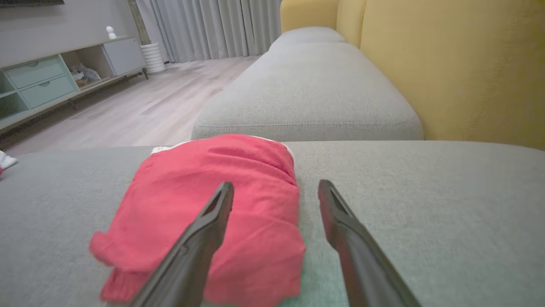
d_depth(the spot at (276, 36), the spot at (155, 155))	2.83 m
more distant: the spot at (64, 106) or the spot at (96, 227)	the spot at (64, 106)
the spot at (43, 46) z distance from camera	1.79 m
the spot at (125, 34) depth (from camera)	2.64 m
depth to the spot at (262, 127)	0.48 m
spatial distance the spot at (43, 46) to the spot at (125, 34)	1.07 m
